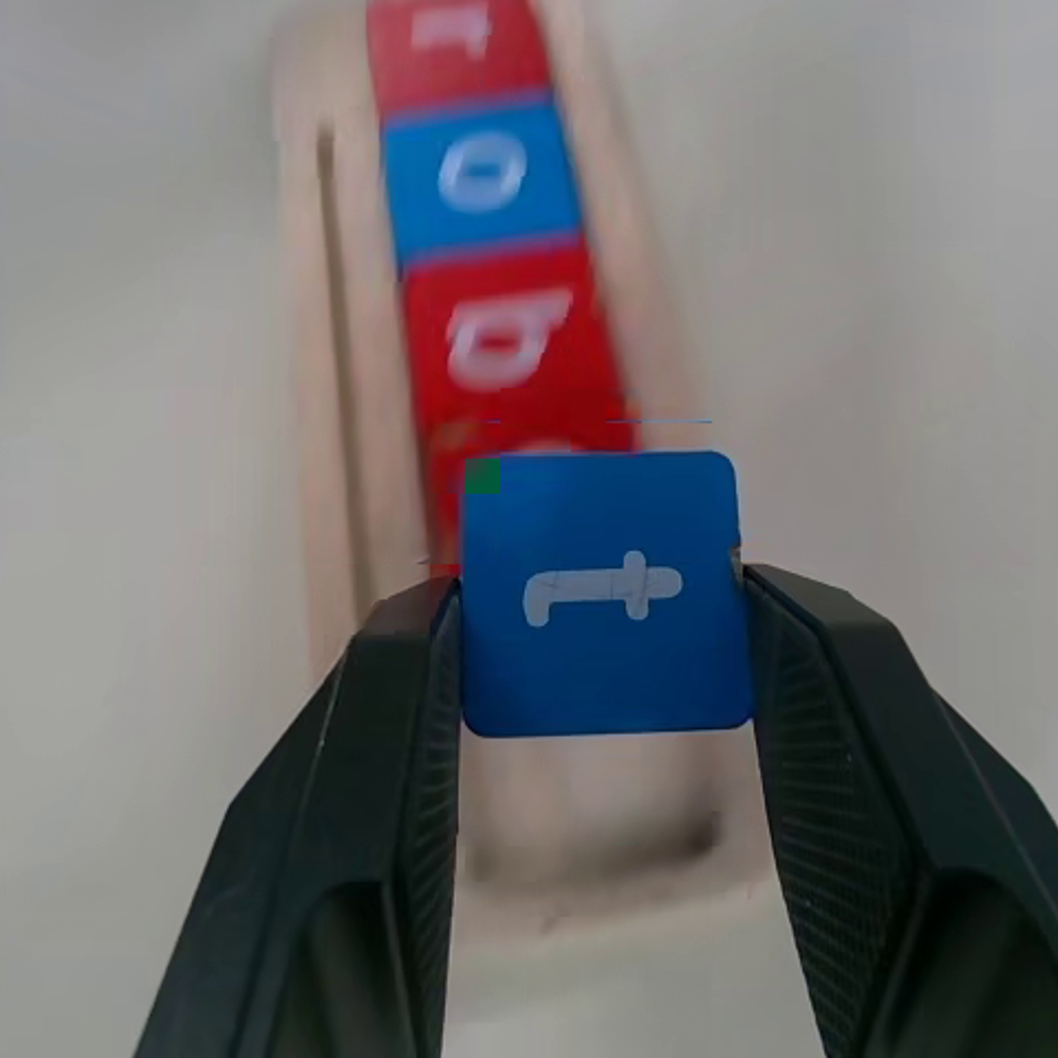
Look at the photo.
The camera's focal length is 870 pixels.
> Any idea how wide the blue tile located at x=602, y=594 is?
0.030 metres, roughly.
